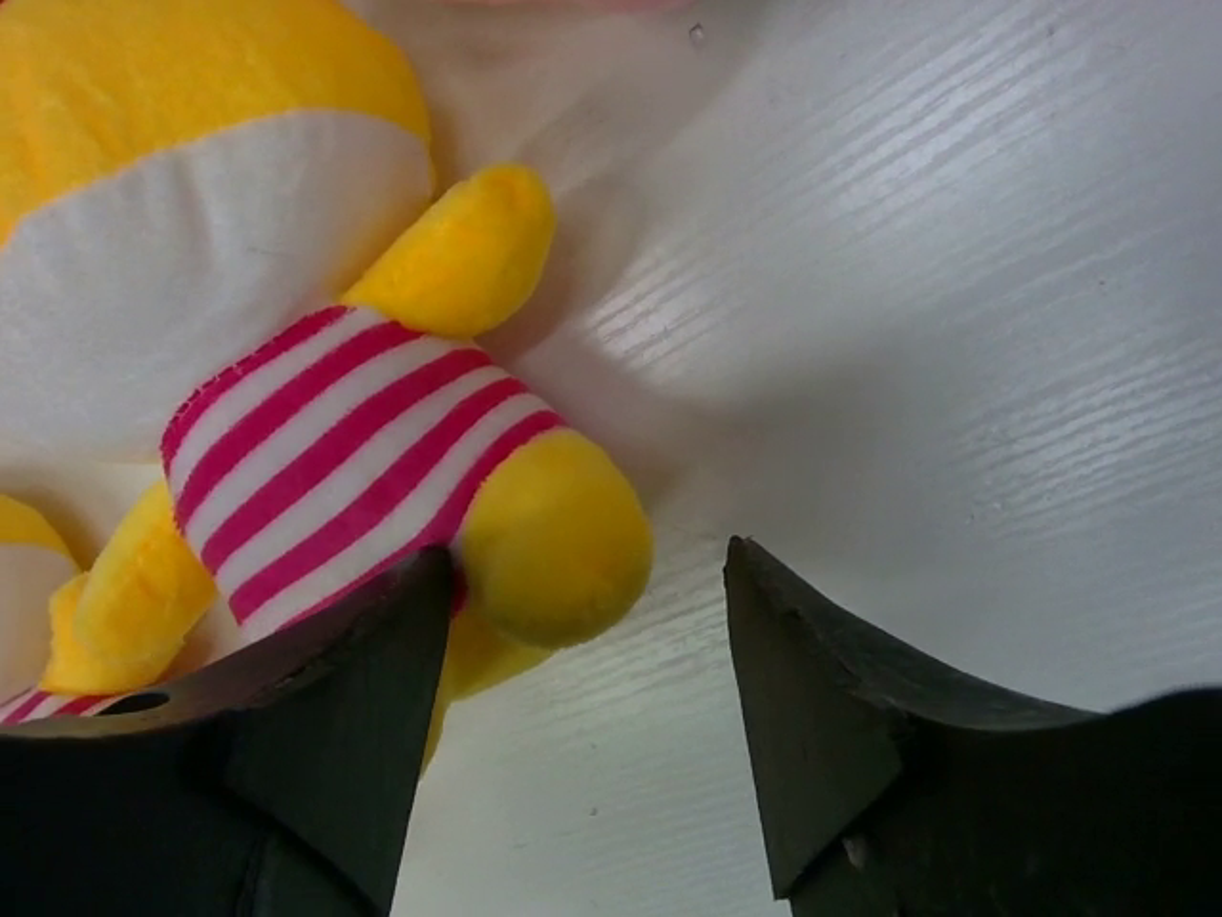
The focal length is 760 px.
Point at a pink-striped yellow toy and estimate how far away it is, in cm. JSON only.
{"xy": [243, 295], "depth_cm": 14.2}
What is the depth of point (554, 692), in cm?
21.1
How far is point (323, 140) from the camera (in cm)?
13.7
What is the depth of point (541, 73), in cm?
17.6
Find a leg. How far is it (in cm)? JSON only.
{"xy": [558, 543], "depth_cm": 13.6}
